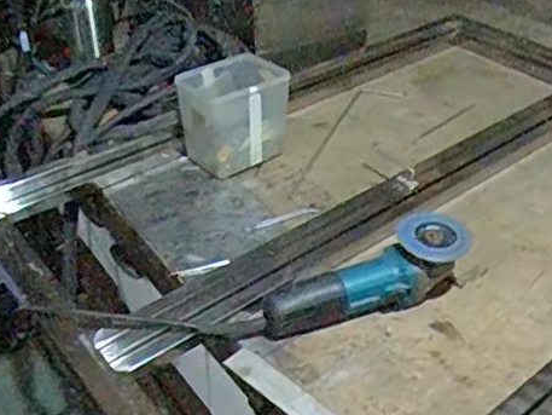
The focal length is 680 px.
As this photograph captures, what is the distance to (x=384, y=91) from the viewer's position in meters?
1.376

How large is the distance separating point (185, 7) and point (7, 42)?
0.391 meters

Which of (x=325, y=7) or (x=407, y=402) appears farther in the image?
(x=325, y=7)

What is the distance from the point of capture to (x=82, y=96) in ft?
4.066

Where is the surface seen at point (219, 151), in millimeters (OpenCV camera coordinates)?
(-94, -92, 1116)

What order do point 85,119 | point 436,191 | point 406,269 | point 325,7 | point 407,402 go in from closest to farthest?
1. point 407,402
2. point 406,269
3. point 436,191
4. point 85,119
5. point 325,7

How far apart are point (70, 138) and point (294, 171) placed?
0.410m

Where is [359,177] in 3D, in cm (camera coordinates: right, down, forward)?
(14.3, -5.2, 116.4)

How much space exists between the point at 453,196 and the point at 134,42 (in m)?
0.668

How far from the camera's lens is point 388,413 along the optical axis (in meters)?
0.788

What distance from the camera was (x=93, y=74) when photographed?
125.0cm

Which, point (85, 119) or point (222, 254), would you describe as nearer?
point (222, 254)

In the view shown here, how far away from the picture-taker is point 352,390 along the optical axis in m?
0.815

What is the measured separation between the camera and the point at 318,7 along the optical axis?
4.740 ft

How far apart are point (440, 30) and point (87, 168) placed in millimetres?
853

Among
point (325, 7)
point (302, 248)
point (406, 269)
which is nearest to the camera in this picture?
point (406, 269)

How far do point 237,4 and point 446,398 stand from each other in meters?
0.876

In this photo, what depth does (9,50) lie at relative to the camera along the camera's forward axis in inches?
57.74

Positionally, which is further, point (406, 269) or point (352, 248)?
point (352, 248)

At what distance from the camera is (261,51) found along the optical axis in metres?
1.323

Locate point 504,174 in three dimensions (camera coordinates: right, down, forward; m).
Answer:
(0.392, -0.056, 1.165)

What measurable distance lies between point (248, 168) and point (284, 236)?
194 mm

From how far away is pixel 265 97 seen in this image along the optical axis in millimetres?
1109
